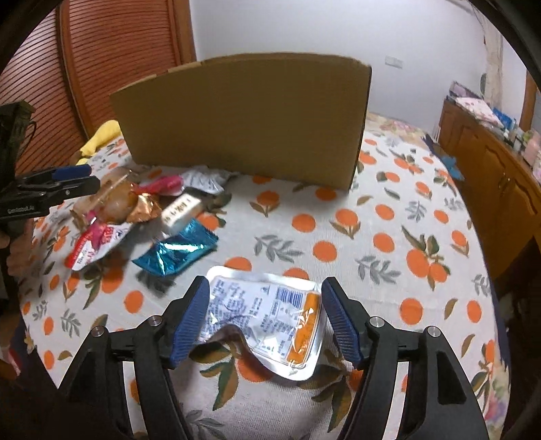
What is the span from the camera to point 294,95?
14.5cm

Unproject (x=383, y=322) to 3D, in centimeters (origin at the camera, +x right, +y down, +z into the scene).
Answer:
(4.7, 4.2, 7.0)

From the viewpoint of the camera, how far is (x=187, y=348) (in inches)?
2.85

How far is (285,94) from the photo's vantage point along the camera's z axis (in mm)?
146

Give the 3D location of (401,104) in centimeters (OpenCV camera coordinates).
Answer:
(126.5, -112.1, 151.1)

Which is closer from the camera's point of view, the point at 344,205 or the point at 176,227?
the point at 176,227

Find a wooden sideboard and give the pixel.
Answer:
[492,176]

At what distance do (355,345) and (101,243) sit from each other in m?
0.203

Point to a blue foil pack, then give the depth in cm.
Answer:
(177, 249), 14.3 cm

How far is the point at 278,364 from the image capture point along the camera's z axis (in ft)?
0.294

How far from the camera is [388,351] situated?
55mm

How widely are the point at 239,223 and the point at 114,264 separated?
12.5 centimetres

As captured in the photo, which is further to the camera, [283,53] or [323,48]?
[323,48]

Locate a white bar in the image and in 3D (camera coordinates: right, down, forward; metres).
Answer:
(180, 212), at (-0.077, -0.007, 0.170)

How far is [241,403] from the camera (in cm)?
8.3

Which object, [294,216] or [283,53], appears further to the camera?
[283,53]

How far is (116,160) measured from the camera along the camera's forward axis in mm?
298

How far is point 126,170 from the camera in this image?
0.261 m

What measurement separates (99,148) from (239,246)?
0.716 metres

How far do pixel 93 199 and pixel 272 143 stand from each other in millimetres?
220
